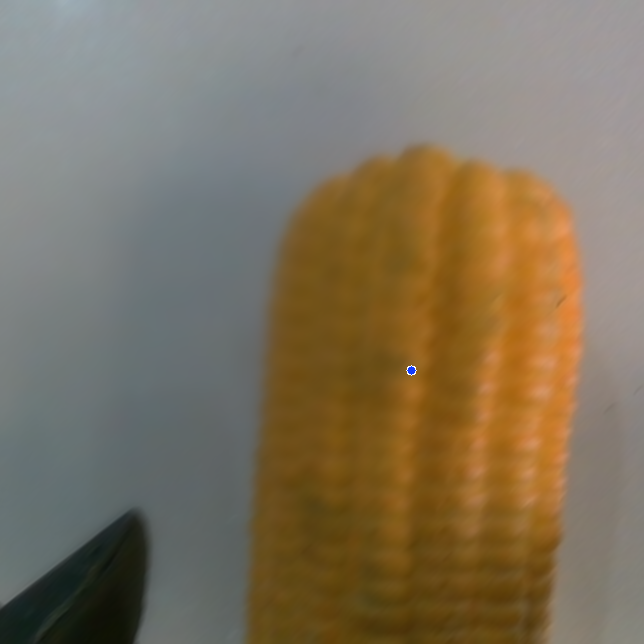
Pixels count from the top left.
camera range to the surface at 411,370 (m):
0.086
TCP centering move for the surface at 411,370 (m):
0.001 left; 0.029 up
